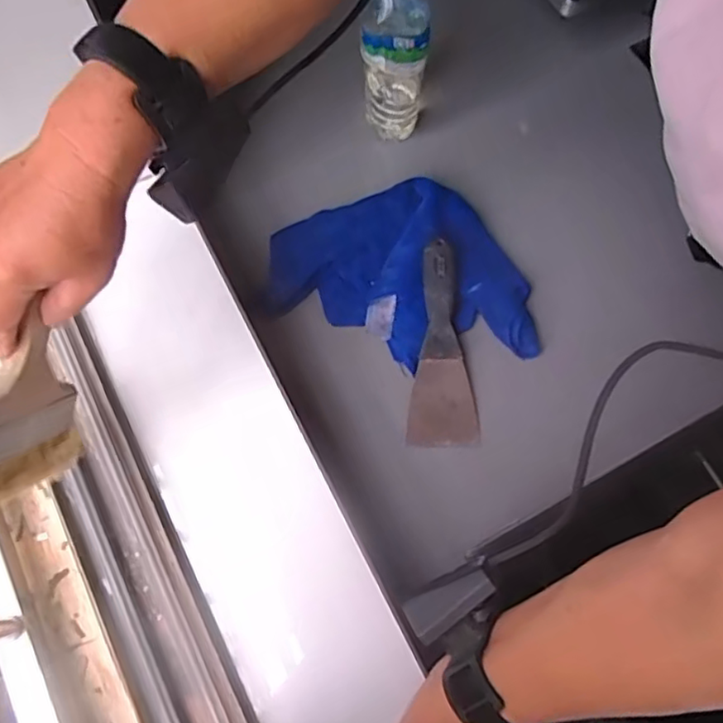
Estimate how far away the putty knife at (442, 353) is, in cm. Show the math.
Opposite edges: (443, 239), (443, 446)
True size parallel to the image plane ~ 20.8 cm
Apparent size = 446 - 239 = 207 px
Focal length ~ 620 px
Distance from the camera = focal length * true size / apparent size = 620 * 20.8 / 207 = 62.3 cm
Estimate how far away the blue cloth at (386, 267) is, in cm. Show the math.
Opposite edges: (265, 288), (530, 288)
True size parallel to the image plane ~ 27.9 cm
Apparent size = 530 - 265 = 265 px
Distance from the camera = focal length * true size / apparent size = 620 * 27.9 / 265 = 65.3 cm
